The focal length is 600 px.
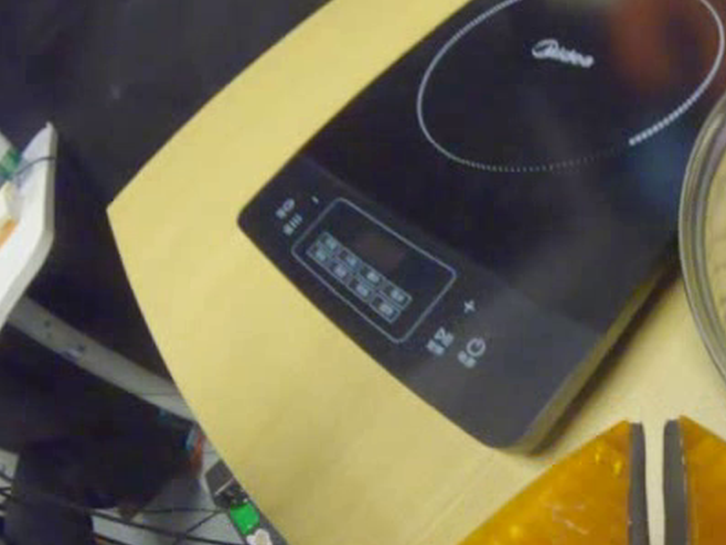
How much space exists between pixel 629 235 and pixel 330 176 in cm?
18.4

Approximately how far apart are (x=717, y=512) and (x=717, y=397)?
15.4cm

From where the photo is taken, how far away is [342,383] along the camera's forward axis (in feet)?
1.065

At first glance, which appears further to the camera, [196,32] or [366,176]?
[196,32]

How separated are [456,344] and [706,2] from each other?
0.912ft

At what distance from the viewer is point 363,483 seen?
287mm

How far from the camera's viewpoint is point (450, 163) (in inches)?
11.95

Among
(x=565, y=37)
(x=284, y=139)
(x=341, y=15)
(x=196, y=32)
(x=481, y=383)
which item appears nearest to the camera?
(x=481, y=383)

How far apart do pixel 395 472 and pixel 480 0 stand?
1.198 feet

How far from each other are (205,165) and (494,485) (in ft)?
1.370

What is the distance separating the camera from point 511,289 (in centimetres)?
24.3

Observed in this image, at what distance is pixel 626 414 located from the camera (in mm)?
235

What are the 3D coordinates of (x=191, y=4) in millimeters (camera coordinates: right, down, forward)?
(-369, -504, 953)

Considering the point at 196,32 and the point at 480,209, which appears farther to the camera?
the point at 196,32

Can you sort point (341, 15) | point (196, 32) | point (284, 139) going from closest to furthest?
point (284, 139) → point (341, 15) → point (196, 32)

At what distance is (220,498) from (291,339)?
553 millimetres

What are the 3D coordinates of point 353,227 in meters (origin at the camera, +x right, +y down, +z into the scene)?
(-0.005, -0.026, 0.310)

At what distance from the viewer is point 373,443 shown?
296 millimetres

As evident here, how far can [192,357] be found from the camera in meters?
0.407

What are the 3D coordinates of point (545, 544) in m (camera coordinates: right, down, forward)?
(0.026, 0.055, 0.091)

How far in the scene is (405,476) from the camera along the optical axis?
10.92 inches

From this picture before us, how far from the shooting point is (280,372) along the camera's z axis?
354mm

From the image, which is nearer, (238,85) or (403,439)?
(403,439)
